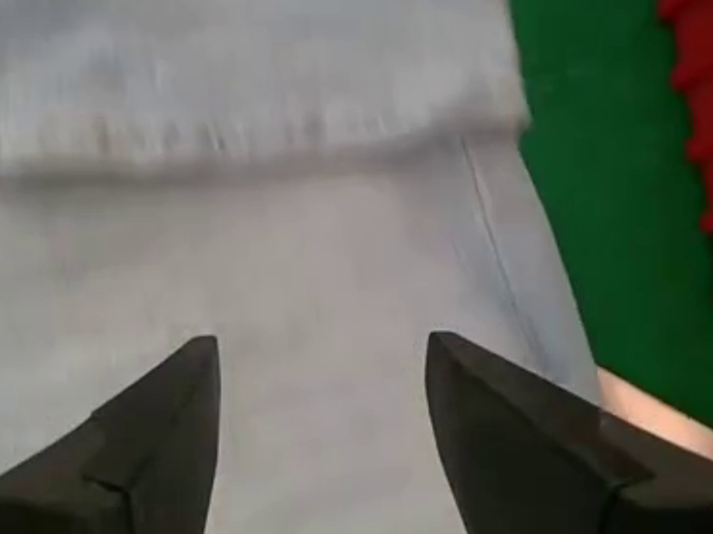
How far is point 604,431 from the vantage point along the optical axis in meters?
0.074

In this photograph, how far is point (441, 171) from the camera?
0.254m

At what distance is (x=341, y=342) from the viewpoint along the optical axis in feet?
0.781

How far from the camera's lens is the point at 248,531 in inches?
8.90

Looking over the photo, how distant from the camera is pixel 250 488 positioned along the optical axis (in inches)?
8.92

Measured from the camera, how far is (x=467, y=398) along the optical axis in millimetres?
90

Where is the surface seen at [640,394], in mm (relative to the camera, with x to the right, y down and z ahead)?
(111, 51, 265)

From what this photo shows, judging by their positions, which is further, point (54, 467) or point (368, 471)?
point (368, 471)

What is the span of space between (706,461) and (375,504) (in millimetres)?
180

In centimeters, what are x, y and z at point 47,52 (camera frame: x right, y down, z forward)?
(-11.3, -7.9, 21.3)

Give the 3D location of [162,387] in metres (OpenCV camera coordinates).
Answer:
(-0.026, 0.016, 0.080)

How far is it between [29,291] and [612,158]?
0.812 feet

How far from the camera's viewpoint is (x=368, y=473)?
0.767ft

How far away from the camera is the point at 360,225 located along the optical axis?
0.245 m

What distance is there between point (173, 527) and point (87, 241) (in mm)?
168

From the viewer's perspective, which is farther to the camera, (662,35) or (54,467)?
(662,35)

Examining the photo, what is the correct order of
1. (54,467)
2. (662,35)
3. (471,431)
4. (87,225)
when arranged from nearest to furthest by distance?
(54,467), (471,431), (87,225), (662,35)

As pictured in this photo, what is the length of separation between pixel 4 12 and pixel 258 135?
0.333 feet

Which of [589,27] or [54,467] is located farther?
[589,27]

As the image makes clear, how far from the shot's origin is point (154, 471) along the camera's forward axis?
6.5 cm

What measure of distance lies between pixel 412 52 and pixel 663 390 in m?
0.176

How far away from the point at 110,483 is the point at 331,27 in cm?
21.6

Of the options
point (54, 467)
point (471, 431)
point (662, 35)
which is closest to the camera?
point (54, 467)
